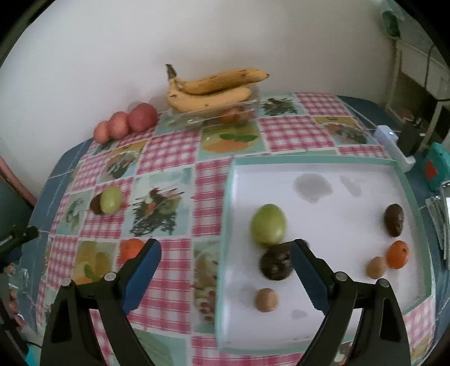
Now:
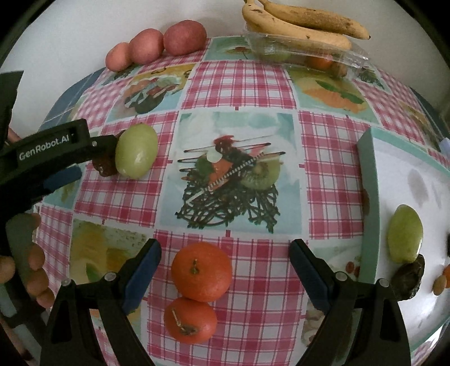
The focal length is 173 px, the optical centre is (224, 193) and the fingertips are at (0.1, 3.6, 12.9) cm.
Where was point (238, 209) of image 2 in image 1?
[156, 225]
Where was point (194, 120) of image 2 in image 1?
[141, 181]
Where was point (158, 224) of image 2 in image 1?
[121, 237]
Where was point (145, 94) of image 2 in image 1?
[118, 165]
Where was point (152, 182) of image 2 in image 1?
[120, 217]
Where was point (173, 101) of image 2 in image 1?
[132, 170]
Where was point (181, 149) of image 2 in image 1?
[134, 198]
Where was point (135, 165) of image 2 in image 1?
[110, 207]
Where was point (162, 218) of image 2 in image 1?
[124, 233]
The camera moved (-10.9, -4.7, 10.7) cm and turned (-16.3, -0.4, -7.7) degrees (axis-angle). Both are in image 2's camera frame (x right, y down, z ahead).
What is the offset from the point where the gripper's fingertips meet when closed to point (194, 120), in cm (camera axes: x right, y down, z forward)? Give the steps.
Same point in image 1: (141, 181)
Lens distortion: too large to triangulate
Depth ≈ 16.5 cm
Right of the camera ≈ -3.0 cm
Down from the camera ≈ -7.5 cm
From the fingertips = (right, down, depth) − fingertips = (-3.0, -7.5, 16.5) − (0.1, 3.6, 12.9) = (-3.1, -11.1, 3.6) cm
Would the fingertips close on that exact spot? no
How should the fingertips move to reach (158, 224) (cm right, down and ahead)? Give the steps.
Same point in image 1: (121, 237)
Lens distortion: too large to triangulate
Depth ≈ 13.7 cm
Right of the camera ≈ -5.6 cm
Down from the camera ≈ 2.6 cm
From the fingertips = (right, down, depth) − fingertips = (-5.6, 2.6, 13.7) − (0.1, 3.6, 12.9) = (-5.7, -1.0, 0.8) cm
Would the fingertips close on that exact spot? no
